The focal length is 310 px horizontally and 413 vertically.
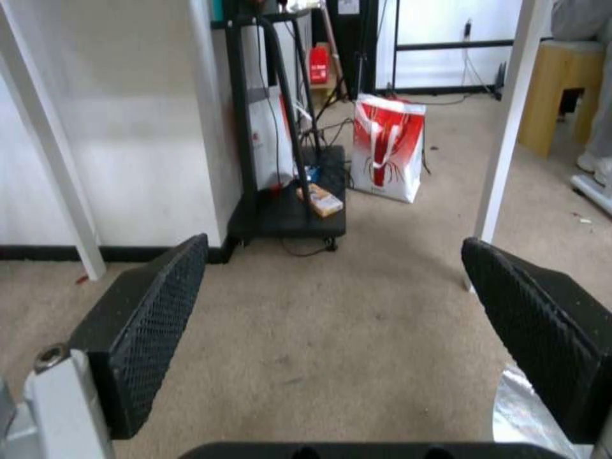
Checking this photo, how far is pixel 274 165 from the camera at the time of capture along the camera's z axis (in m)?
1.141

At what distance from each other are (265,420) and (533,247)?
979 millimetres

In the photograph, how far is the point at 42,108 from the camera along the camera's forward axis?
0.843m

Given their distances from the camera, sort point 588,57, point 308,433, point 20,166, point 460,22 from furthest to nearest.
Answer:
point 460,22 → point 588,57 → point 20,166 → point 308,433

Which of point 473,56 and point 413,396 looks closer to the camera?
point 413,396

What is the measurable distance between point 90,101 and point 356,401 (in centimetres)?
94.9

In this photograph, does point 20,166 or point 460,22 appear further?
point 460,22

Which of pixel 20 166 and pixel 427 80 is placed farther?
pixel 427 80

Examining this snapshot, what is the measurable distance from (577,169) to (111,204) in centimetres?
200.9

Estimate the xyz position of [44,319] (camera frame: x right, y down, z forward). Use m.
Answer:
(-0.787, 0.196, 0.916)

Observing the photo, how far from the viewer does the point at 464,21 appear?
2.542 meters

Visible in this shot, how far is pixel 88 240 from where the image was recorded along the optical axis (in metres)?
1.002

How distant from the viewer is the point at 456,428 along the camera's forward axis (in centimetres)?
61.0

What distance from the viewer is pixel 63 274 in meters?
1.073

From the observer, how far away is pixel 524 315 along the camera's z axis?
0.088 meters

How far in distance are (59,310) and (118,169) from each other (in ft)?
1.209

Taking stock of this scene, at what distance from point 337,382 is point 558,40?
1776 millimetres

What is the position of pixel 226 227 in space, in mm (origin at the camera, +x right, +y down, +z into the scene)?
(-283, -10, 1081)

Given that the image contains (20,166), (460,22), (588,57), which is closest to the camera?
(20,166)

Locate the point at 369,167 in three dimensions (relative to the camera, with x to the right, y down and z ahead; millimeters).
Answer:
(265, -203, 1324)

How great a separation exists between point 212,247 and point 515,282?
1.025 meters

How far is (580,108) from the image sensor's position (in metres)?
1.690

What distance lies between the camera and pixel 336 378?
28.18 inches
